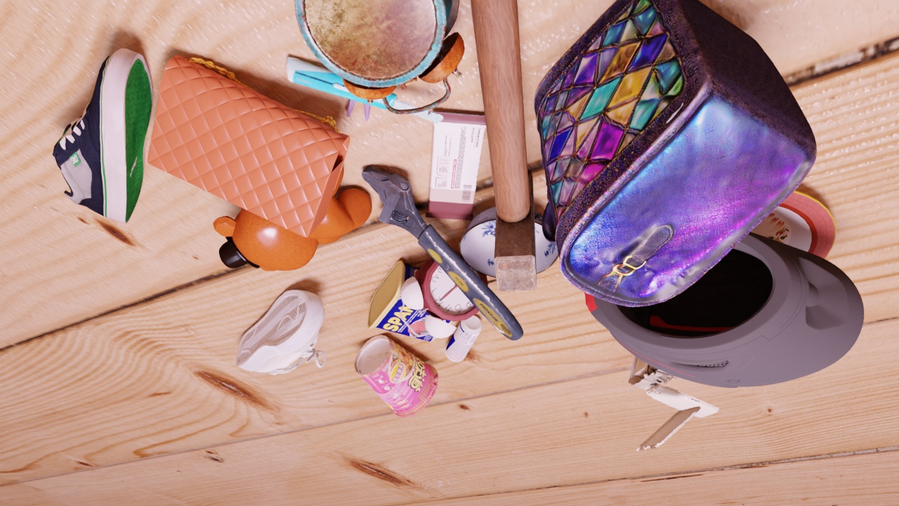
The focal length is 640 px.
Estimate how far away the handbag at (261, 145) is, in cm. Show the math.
Opposite edges: (156, 104), (335, 190)
Real size parallel to the image plane ≈ 19.0 cm
Apparent size = √((335 − 156)² + (190 − 104)²) = 199 px
Distance from the camera = focal length × real size / apparent size = 640 × 19.0 / 199 = 61.1 cm
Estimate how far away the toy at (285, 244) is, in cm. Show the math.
Opposite edges: (219, 250), (369, 216)
Real size parallel to the image plane ≈ 17.0 cm
Apparent size = √((369 − 219)² + (250 − 216)²) = 154 px
Distance from the camera = focal length × real size / apparent size = 640 × 17.0 / 154 = 70.6 cm
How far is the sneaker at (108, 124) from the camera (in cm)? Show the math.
Opposite edges: (124, 48), (103, 216)
Real size parallel to the image plane ≈ 16.6 cm
Apparent size = √((124 − 103)² + (216 − 48)²) = 169 px
Distance from the camera = focal length × real size / apparent size = 640 × 16.6 / 169 = 62.9 cm
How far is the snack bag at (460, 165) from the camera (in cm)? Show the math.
Opposite edges: (458, 112), (455, 219)
Real size parallel to the image plane ≈ 11.4 cm
Apparent size = √((458 − 455)² + (219 − 112)²) = 107 px
Distance from the camera = focal length × real size / apparent size = 640 × 11.4 / 107 = 68.2 cm
